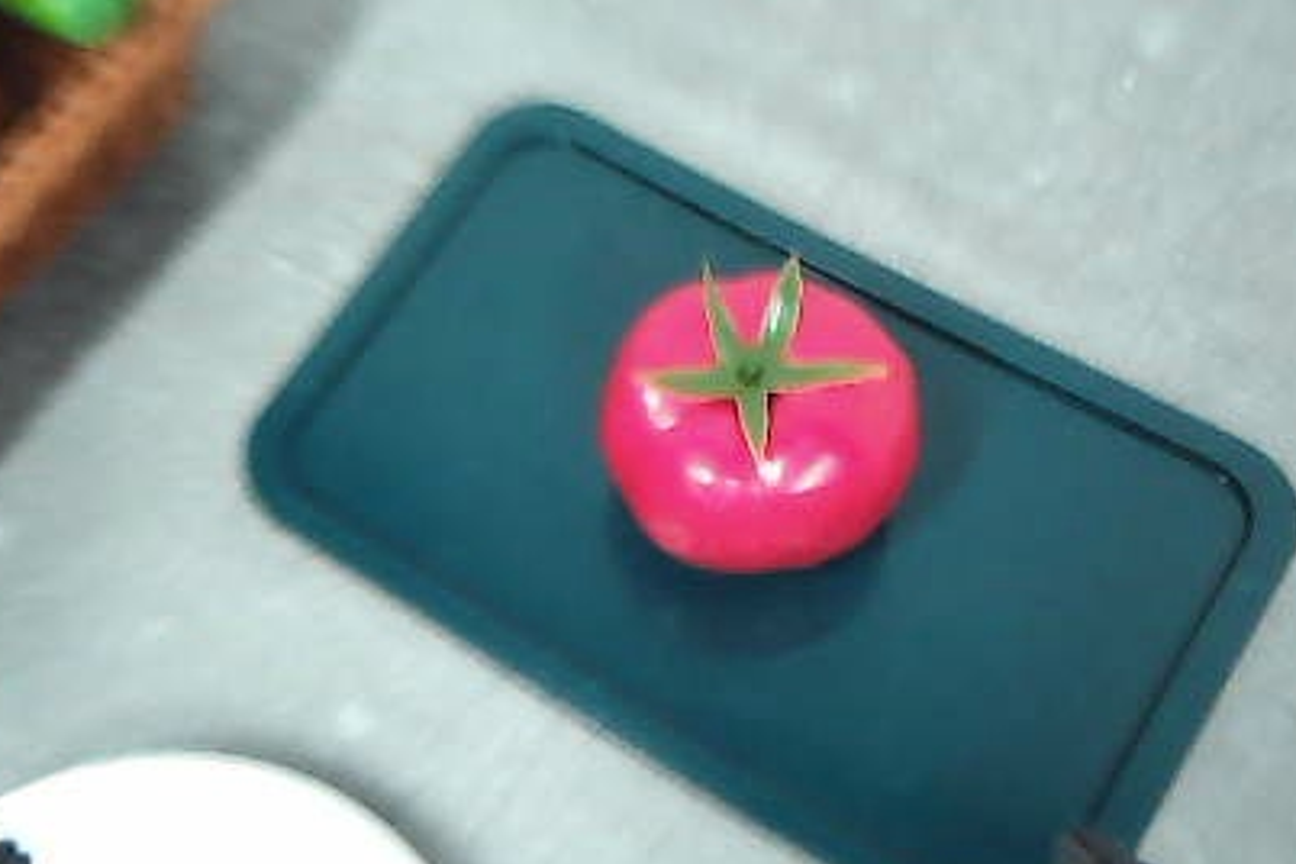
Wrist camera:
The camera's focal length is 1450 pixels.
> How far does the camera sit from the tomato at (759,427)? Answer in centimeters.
34.4 centimeters
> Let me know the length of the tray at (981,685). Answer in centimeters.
26.5 centimeters
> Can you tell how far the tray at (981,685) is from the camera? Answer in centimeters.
38.8 centimeters
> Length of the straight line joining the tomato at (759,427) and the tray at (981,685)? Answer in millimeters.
103 millimeters
